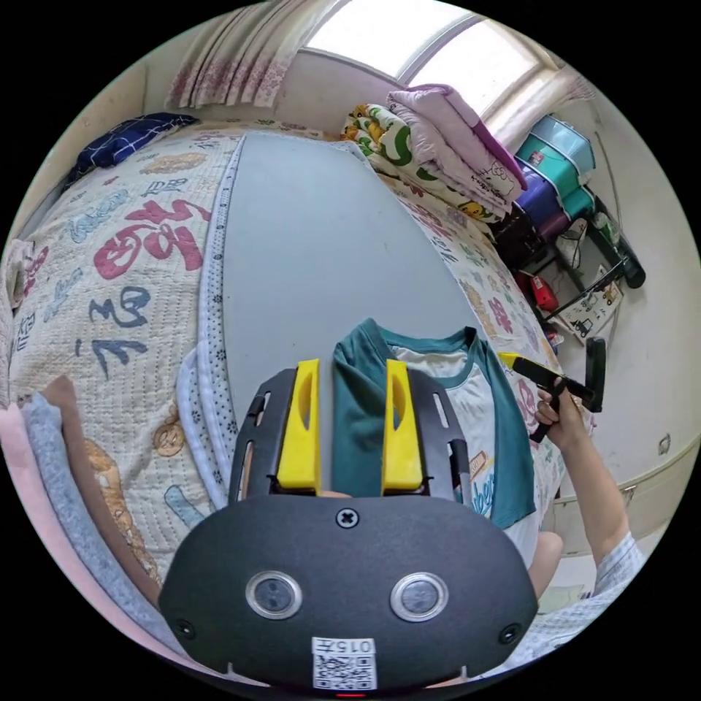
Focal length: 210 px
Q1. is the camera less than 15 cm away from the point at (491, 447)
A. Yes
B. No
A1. B

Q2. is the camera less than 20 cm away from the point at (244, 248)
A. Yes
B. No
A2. B

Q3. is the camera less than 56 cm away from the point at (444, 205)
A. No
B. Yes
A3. A

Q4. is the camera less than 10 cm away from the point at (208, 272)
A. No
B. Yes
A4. A

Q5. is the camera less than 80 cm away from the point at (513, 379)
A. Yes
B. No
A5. A

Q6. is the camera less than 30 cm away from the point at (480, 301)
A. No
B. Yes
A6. A

